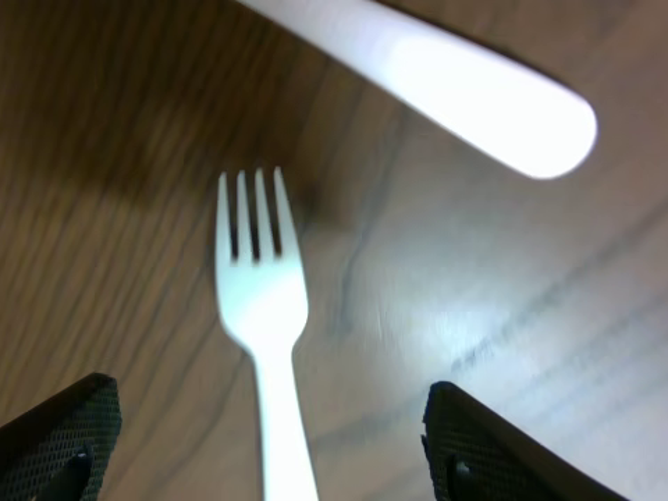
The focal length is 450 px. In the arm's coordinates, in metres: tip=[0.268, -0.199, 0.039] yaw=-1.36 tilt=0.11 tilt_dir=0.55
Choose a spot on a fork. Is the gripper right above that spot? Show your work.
Fork: pixel (262, 287)
Where the gripper would land: (274, 319)
Gap right in the picture ≈ -0.004 m
Gap up in the picture ≈ 0.010 m
Picture right, in the arm's axes = (cos(yaw), sin(yaw)) = (cos(-1.36), sin(-1.36)) = (0.209, -0.978)
Picture up, in the arm's axes = (-sin(yaw), cos(yaw)) = (0.978, 0.209)
Move = gap right * picture right + gap up * picture up = -0.004 * (0.209, -0.978) + 0.010 * (0.978, 0.209) = (0.009, 0.006) m
Target = tip + move = (0.268, -0.199) + (0.009, 0.006) = (0.277, -0.193) m
Length of the move = sqrt(0.009^2 + 0.006^2) = 0.011 m
Lined up (within 0.02 m)? 0.011 < 0.02, so yes
